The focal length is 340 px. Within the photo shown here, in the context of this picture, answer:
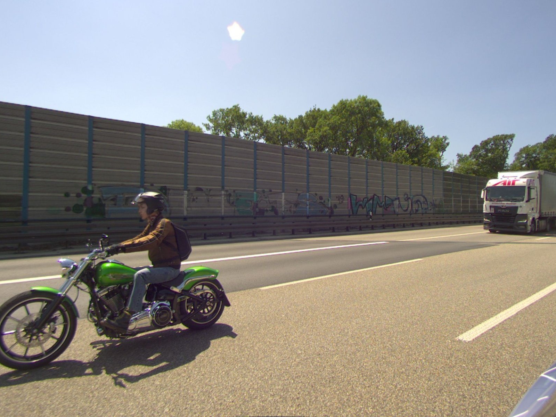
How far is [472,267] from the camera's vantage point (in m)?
8.73

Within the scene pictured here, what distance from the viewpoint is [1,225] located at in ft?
38.0

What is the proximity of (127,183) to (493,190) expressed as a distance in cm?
2270

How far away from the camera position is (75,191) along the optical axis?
13043 mm

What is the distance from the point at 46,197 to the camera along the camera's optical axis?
12.4 m

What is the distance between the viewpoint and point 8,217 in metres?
11.7

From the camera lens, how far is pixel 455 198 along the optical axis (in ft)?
112

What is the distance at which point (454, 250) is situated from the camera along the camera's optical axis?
1225cm

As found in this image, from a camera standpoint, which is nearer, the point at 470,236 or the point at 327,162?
the point at 470,236

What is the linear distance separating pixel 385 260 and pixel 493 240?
10393mm

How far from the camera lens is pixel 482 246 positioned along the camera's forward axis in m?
13.8

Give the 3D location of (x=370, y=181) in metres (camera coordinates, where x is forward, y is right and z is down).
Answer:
(25.20, 6.72, -1.87)

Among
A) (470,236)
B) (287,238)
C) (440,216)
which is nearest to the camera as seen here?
(287,238)

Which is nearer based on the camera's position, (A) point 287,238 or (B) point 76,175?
(B) point 76,175

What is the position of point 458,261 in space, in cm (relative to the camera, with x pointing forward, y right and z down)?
(996, 518, 145)

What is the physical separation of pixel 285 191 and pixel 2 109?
13043mm

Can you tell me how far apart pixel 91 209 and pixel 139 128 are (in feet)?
12.5

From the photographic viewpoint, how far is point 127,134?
564 inches

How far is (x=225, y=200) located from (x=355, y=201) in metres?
10.5

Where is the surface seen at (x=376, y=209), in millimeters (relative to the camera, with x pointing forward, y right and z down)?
(25599, 7283, 88)

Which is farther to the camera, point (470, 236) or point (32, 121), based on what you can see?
point (470, 236)

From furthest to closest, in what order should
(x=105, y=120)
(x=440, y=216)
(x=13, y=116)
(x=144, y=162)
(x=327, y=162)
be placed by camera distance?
(x=440, y=216), (x=327, y=162), (x=144, y=162), (x=105, y=120), (x=13, y=116)

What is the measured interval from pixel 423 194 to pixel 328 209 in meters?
12.3
